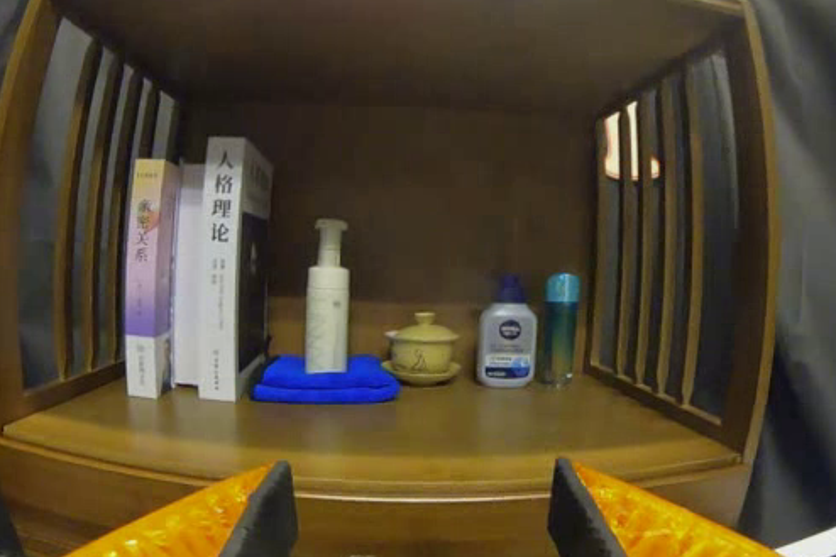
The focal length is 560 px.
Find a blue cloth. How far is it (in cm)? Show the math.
Location: (351, 386)
Edges: (259, 380), (395, 380)
Apparent span = 395 - 259 = 136 px
True span ≈ 12.5 cm
Depth = focal length · true span / apparent span = 560 · 12.5 / 136 = 51.5 cm
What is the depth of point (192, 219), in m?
0.481
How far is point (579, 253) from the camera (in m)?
0.684
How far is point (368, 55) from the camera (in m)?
0.496
